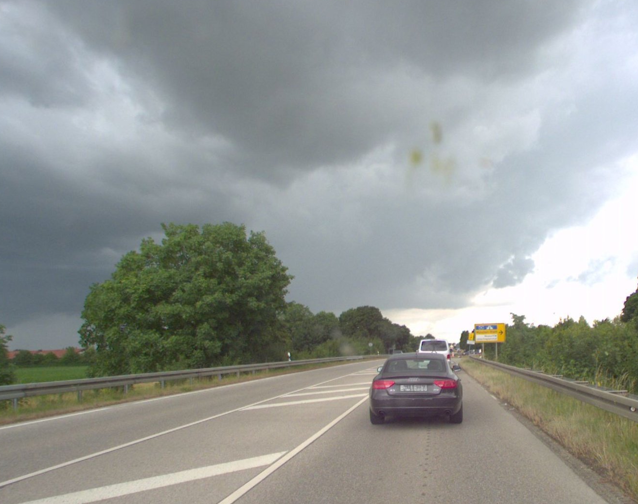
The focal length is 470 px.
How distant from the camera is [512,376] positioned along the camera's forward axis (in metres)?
15.9

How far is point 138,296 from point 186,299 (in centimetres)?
285

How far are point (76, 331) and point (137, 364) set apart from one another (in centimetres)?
603

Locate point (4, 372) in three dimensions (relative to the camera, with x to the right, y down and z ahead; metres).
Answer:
(-8.38, 3.42, 14.76)

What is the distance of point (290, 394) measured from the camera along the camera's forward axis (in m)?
15.5

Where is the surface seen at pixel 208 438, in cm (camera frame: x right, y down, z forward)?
(-183, 314, 818)

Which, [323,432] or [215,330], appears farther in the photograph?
[215,330]

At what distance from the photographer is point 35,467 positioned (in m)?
6.75

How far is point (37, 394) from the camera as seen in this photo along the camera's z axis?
41.6ft

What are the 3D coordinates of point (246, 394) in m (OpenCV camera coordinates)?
(-2.35, 4.70, 16.05)

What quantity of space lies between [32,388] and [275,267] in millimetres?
19614

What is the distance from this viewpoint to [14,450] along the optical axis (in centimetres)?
804

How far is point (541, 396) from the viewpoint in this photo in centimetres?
995

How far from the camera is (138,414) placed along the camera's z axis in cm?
1195

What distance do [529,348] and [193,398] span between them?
53.3 feet

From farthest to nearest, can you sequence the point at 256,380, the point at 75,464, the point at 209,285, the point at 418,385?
the point at 209,285 → the point at 256,380 → the point at 418,385 → the point at 75,464

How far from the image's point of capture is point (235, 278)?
99.8 ft

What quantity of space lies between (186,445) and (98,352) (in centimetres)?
2607

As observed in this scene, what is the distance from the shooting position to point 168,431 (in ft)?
30.0

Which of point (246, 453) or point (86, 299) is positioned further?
point (86, 299)

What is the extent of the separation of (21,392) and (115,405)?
2292mm

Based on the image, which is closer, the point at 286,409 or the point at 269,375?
the point at 286,409

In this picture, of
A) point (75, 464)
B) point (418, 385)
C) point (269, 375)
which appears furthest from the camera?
point (269, 375)
